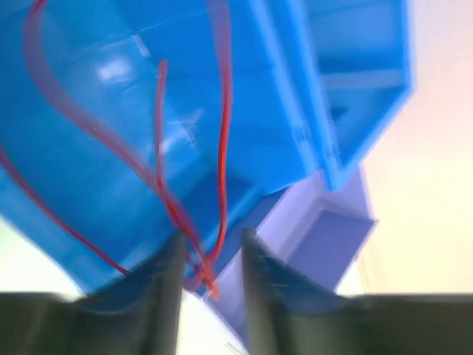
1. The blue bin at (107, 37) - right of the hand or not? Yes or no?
no
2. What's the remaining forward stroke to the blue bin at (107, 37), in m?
0.140
